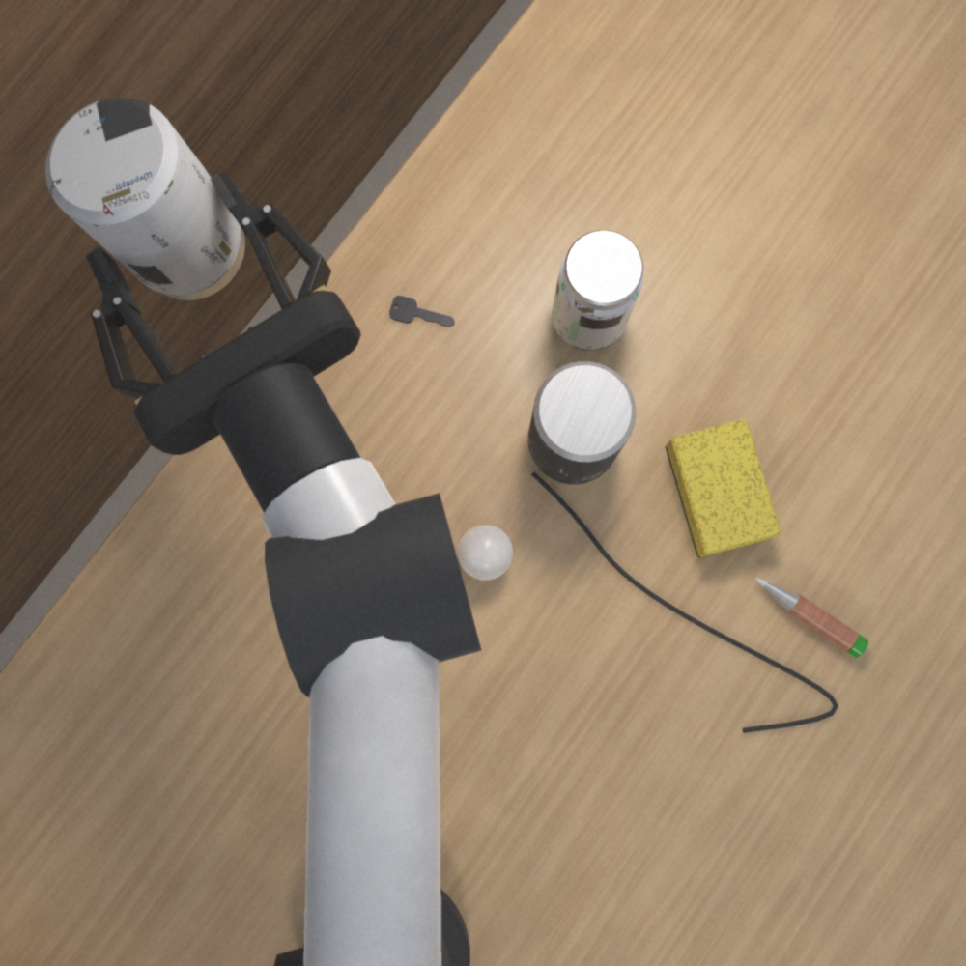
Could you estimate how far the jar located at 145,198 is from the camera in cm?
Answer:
63 cm
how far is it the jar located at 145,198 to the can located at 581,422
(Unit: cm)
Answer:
33 cm
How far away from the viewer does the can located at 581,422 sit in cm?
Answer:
78 cm
